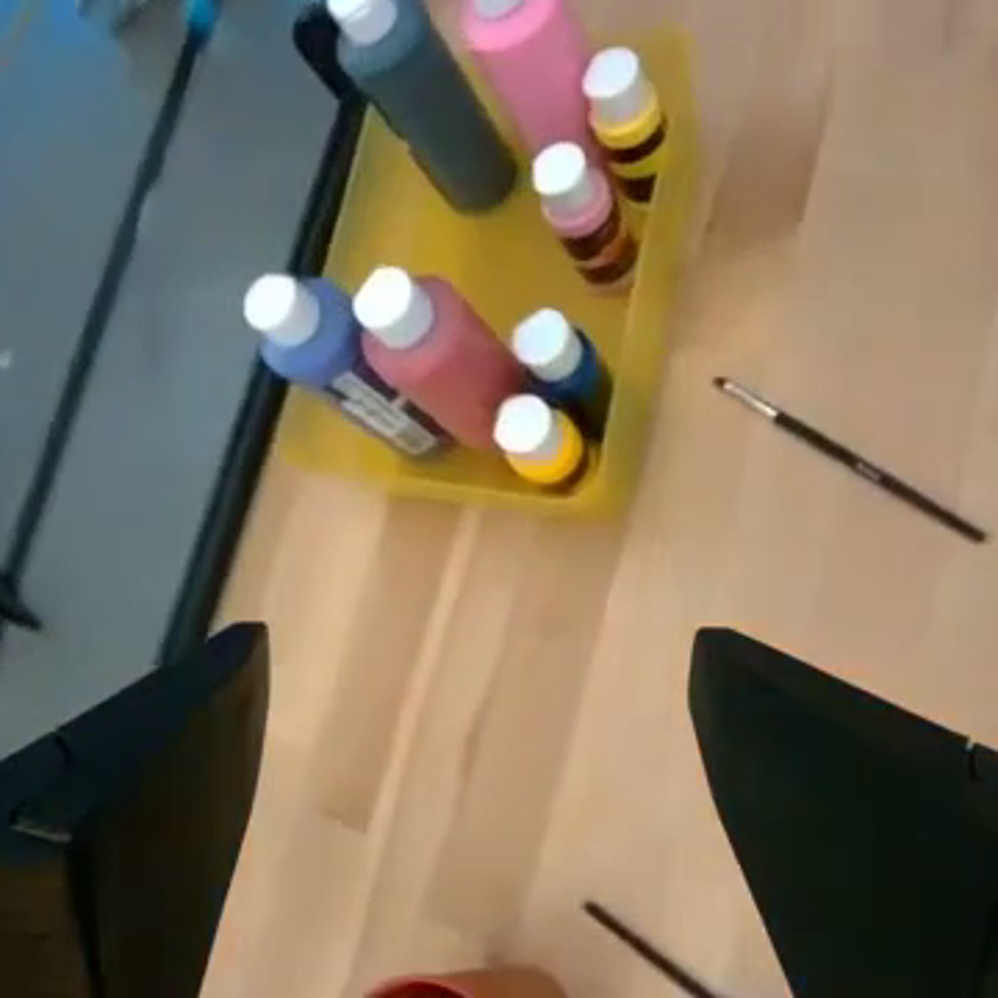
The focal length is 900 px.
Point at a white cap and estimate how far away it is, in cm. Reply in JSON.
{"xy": [395, 309], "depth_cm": 36.4}
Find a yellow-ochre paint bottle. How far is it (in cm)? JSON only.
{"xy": [627, 123], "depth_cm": 43.5}
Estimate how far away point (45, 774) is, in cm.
6.7
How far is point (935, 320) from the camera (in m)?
0.420
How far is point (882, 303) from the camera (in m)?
0.433
